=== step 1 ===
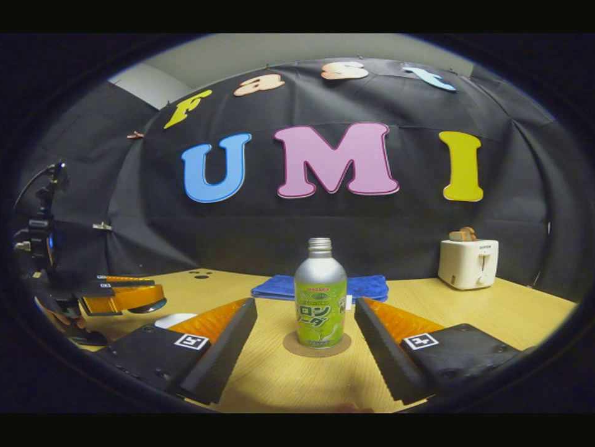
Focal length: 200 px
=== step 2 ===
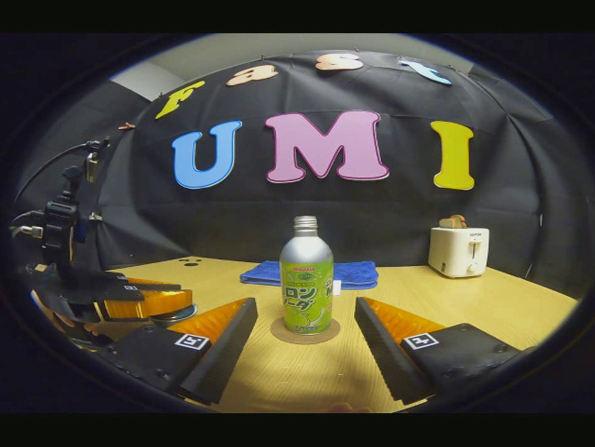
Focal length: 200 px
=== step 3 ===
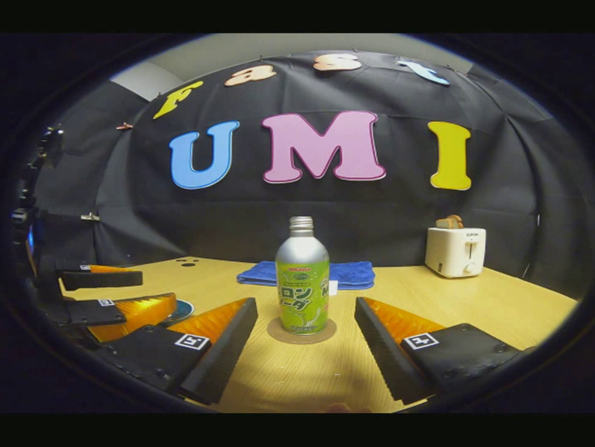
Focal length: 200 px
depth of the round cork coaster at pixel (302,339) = 0.23 meters.
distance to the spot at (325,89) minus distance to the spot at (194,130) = -0.09 meters.
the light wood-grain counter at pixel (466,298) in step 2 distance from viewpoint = 0.26 meters.
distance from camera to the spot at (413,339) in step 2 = 0.07 meters.
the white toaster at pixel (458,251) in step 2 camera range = 0.35 meters.
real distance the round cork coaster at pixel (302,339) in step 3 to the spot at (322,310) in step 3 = 0.06 meters.
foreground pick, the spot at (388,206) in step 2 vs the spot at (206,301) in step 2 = The spot at (206,301) in step 2.
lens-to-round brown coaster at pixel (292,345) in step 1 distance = 0.25 meters.
